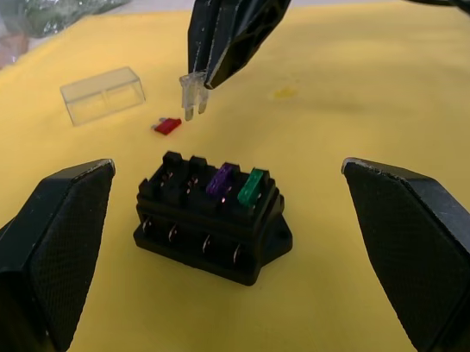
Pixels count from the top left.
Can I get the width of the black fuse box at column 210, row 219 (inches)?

2.0 inches

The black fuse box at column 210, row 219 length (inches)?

3.0 inches

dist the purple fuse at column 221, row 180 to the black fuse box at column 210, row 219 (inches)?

0.7 inches

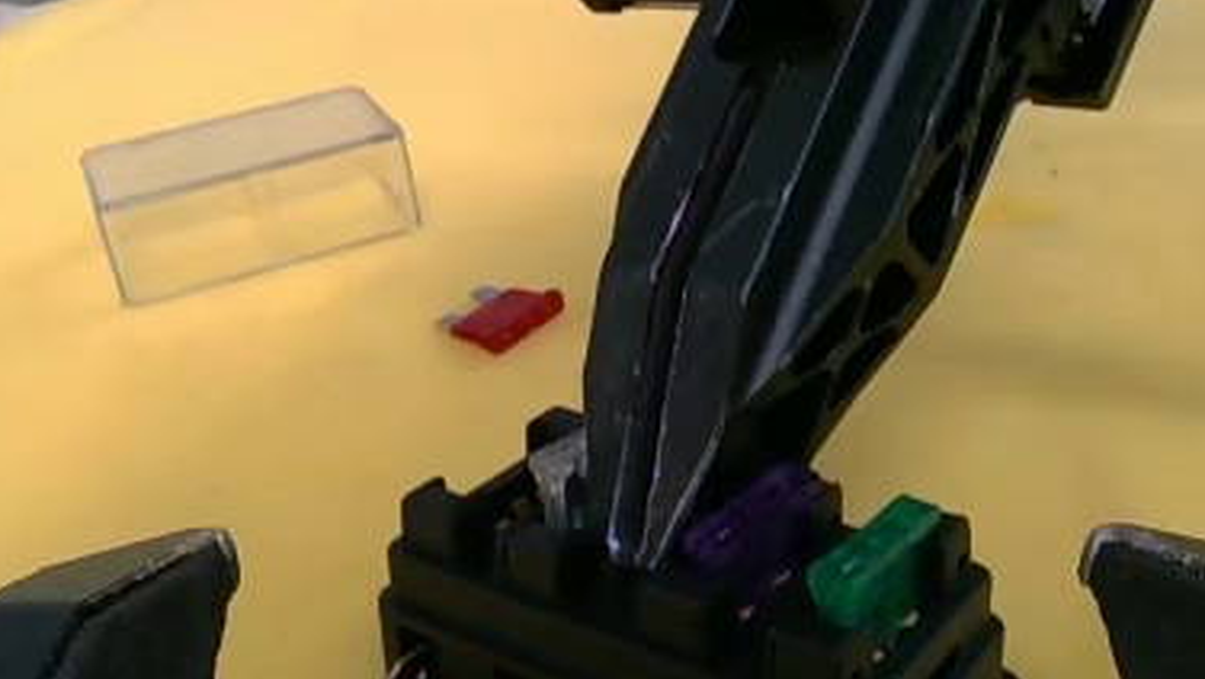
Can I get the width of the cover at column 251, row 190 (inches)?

1.4 inches

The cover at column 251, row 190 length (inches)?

2.9 inches

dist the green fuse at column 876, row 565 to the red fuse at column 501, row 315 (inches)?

5.1 inches

